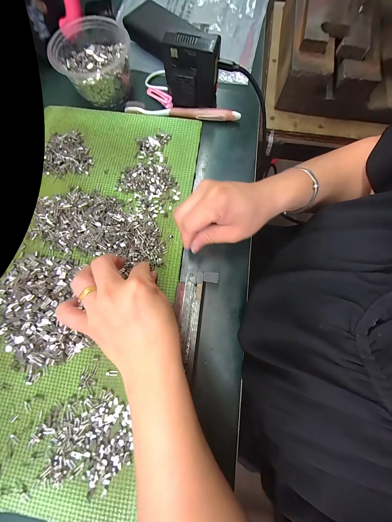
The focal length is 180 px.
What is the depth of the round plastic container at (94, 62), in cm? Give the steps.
Edge pixels: (98, 15), (98, 108)
Physical span across the view ≈ 14.7 cm
Span in the image = 108 - 15 = 93 px
Distance = focal length * physical span / span in the image = 180 * 14.7 / 93 = 28.5 cm
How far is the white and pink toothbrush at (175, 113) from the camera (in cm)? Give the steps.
Edge pixels: (124, 111), (241, 116)
Physical span across the view ≈ 18.7 cm
Span in the image = sqrt((241 - 124)^2 + (116 - 111)^2) = 117 px
Distance = focal length * physical span / span in the image = 180 * 18.7 / 117 = 28.8 cm
